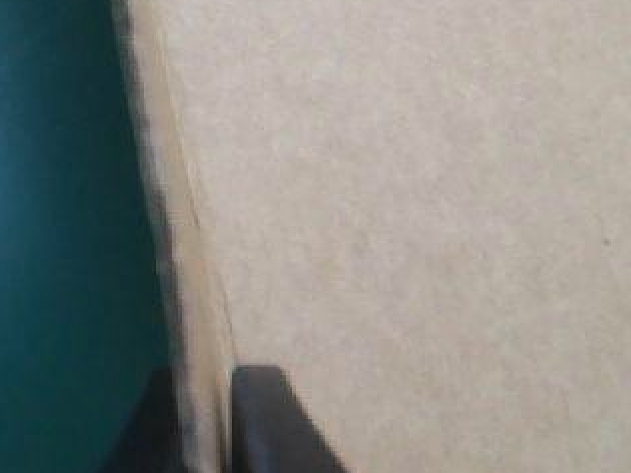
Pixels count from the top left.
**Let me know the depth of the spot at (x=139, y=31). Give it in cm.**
About 19.6 cm.

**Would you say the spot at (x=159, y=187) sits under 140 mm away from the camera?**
no

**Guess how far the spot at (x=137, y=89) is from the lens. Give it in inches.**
It's 7.9 in away.

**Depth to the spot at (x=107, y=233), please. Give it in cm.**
That's 19.9 cm.

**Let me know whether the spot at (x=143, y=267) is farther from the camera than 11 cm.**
yes

